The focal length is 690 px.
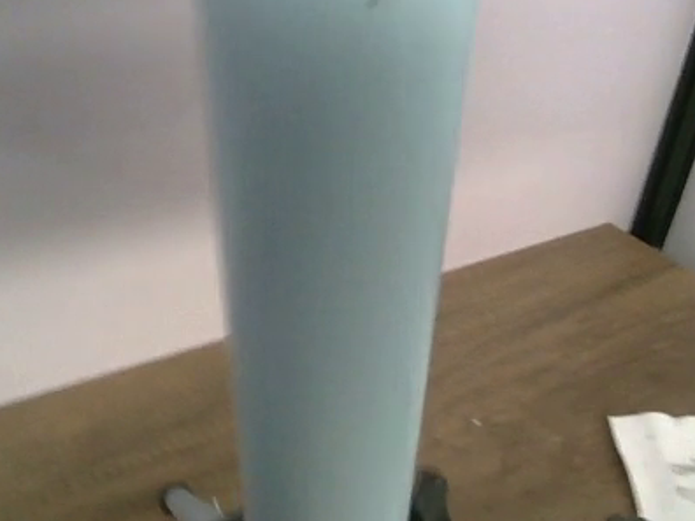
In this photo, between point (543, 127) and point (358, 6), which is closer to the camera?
point (358, 6)

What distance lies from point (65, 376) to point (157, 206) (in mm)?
146

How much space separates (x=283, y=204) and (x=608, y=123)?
0.65 meters

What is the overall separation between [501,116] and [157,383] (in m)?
0.35

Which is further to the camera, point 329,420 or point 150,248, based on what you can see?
point 150,248

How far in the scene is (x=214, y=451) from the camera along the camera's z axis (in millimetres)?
445

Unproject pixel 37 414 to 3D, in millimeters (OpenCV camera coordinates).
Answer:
(-217, 108, 467)

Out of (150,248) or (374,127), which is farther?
(150,248)

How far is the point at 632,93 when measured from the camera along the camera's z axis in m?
0.64

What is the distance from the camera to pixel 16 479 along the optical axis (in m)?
0.42

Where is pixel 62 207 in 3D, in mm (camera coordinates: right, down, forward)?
(-181, -33, 432)

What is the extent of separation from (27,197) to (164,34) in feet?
0.42

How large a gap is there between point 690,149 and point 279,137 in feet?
2.39

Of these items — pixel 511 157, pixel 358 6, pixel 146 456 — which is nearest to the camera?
pixel 358 6

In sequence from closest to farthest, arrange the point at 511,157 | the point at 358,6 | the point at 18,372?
the point at 358,6 → the point at 18,372 → the point at 511,157

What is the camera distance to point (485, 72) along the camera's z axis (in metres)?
0.55

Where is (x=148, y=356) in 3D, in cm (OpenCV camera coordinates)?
(-15.3, 7.4, 51.9)

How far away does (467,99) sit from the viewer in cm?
55.2

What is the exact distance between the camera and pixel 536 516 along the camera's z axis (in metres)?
0.41

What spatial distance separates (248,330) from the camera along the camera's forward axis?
0.06 meters

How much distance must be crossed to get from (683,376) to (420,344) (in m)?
0.53

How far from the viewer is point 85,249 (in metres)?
0.45

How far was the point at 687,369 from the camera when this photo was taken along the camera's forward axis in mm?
532
